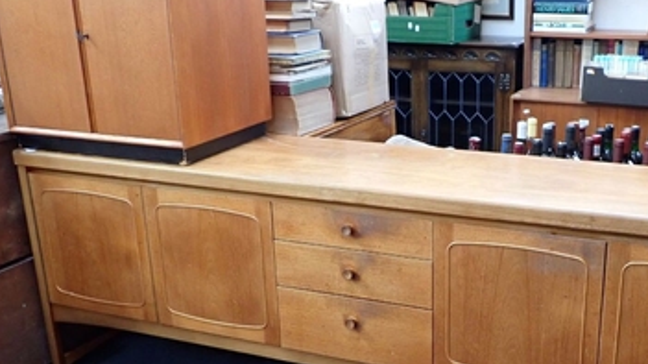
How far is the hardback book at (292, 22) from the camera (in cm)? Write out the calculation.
Endpoints: (266, 23), (313, 25)
Physical size ≈ 13.9 cm
Size in the image = √((313 − 266)² + (25 − 23)²) = 47 px
Focal length ≈ 800 px
Depth = focal length × physical size ÷ size in the image = 800 × 13.9 ÷ 47 = 236.6 cm
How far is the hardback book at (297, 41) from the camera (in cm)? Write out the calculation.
Endpoints: (267, 43), (321, 40)
Physical size ≈ 16.0 cm
Size in the image = √((321 − 267)² + (43 − 40)²) = 54 px
Depth = focal length × physical size ÷ size in the image = 800 × 16.0 ÷ 54 = 237.0 cm
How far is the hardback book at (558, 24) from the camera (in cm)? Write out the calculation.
Endpoints: (532, 22), (592, 24)
Physical size ≈ 29.7 cm
Size in the image = √((592 − 532)² + (24 − 22)²) = 60 px
Depth = focal length × physical size ÷ size in the image = 800 × 29.7 ÷ 60 = 396.0 cm
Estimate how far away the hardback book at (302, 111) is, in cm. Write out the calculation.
Endpoints: (272, 111), (334, 111)
Physical size ≈ 18.7 cm
Size in the image = 334 − 272 = 62 px
Depth = focal length × physical size ÷ size in the image = 800 × 18.7 ÷ 62 = 241.3 cm
